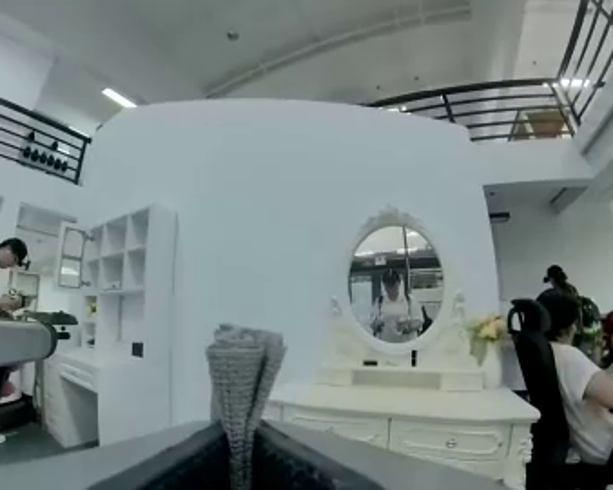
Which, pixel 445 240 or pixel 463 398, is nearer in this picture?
pixel 463 398

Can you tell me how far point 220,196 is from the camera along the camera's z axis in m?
1.901

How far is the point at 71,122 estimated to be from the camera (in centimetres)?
336.8

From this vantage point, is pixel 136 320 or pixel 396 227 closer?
pixel 396 227

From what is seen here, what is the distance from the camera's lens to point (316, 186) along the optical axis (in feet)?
5.437

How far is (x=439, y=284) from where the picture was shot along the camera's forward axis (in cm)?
129.5

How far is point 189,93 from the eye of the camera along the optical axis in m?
5.379

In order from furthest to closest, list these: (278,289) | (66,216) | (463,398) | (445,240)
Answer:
(66,216) > (278,289) > (445,240) > (463,398)

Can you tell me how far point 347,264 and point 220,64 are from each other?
566.1cm

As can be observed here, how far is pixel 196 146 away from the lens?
2145 mm

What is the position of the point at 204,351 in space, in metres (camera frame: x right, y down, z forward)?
(-0.667, 0.703, 1.634)

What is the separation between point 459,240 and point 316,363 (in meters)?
0.942

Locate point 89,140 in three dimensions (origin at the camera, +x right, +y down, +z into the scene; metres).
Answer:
(-3.035, -1.650, 3.148)

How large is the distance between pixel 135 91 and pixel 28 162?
2508 mm

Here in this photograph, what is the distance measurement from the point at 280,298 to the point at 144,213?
1237 millimetres

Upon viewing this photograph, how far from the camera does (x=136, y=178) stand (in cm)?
236.0

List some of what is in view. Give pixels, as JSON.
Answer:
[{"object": "folded strip", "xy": [240, 392]}]

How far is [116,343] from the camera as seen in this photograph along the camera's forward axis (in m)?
1.830
